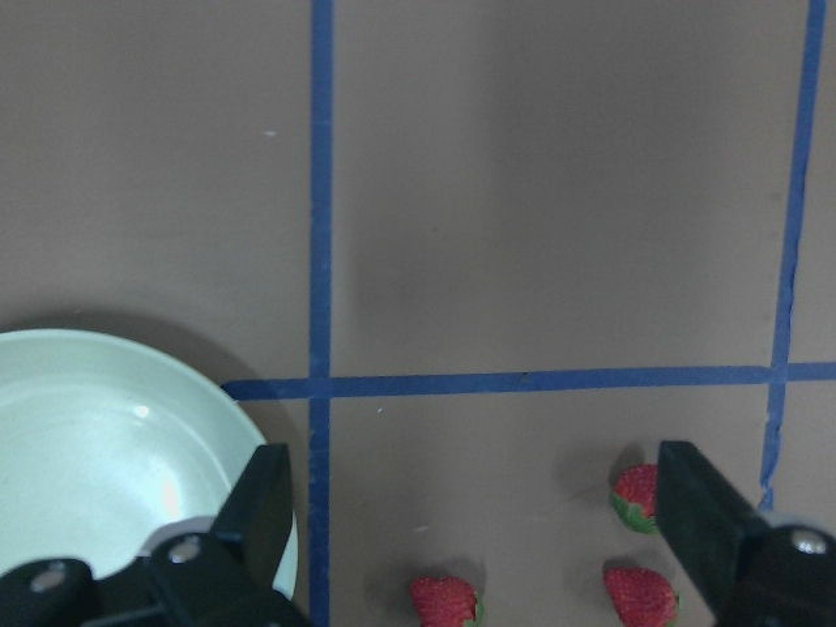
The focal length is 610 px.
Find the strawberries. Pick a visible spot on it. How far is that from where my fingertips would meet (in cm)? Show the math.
Where the fingertips would meet: at (472, 460), depth ≈ 15.9 cm
Strawberries: at (636, 495), depth ≈ 29.5 cm
Ahead = object depth - fingertip depth = 29.5 - 15.9 = 13.6 cm
Right of the fingertips ≈ 8.9 cm
Down from the fingertips ≈ 5.0 cm
Straight-line distance = √(ahead² + right² + down²) = √(13.6² + 8.9² + 5.0²) = 17.0 cm
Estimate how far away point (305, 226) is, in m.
0.28
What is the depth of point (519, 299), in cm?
29.7
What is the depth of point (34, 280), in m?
0.27
